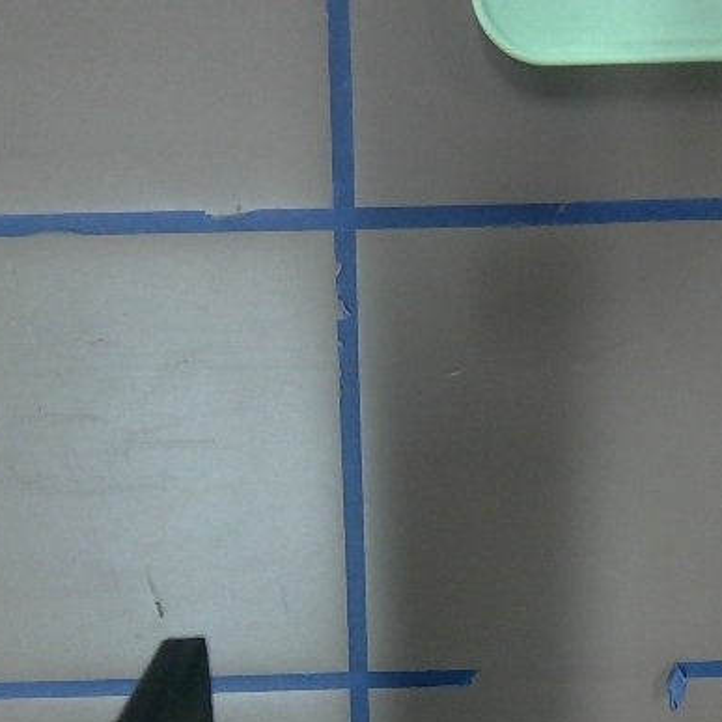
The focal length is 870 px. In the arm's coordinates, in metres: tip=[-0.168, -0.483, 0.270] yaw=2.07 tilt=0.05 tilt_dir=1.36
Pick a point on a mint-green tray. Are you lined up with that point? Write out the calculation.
Mint-green tray: pixel (547, 32)
Spot straight below the gripper: (422, 392)
Gap right in the image ≈ 0.057 m
Gap up in the image ≈ 0.160 m
Image right, in the arm's axes = (cos(yaw), sin(yaw)) = (cos(2.07), sin(2.07)) = (-0.479, 0.878)
Image up, in the arm's axes = (-sin(yaw), cos(yaw)) = (-0.878, -0.479)
Move = gap right * image right + gap up * image up = 0.057 * (-0.479, 0.878) + 0.160 * (-0.878, -0.479) = (-0.168, -0.027) m
Target = tip + move = (-0.168, -0.483) + (-0.168, -0.027) = (-0.336, -0.510) m
Distance to move = sqrt((-0.168)^2 + (-0.027)^2) = 0.170 m
Lined up (within 0.02 m)? 0.170 >= 0.02, so no
